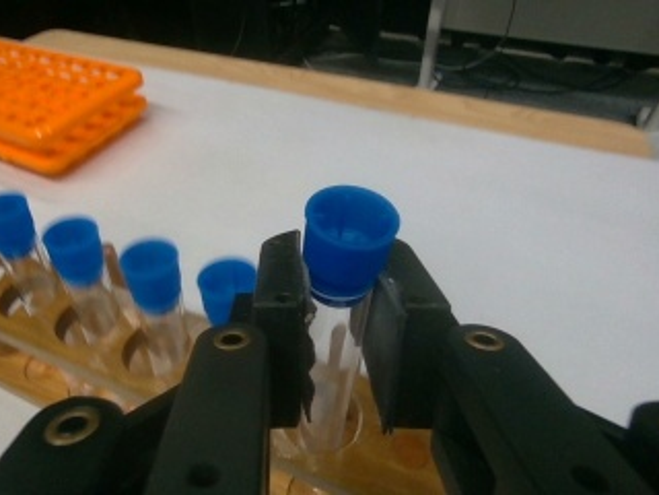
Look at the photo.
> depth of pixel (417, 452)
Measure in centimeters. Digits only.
11.2
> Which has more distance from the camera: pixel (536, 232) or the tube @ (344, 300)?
pixel (536, 232)
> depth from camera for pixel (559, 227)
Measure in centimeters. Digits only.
32.0
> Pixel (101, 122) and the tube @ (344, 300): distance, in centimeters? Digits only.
37.7
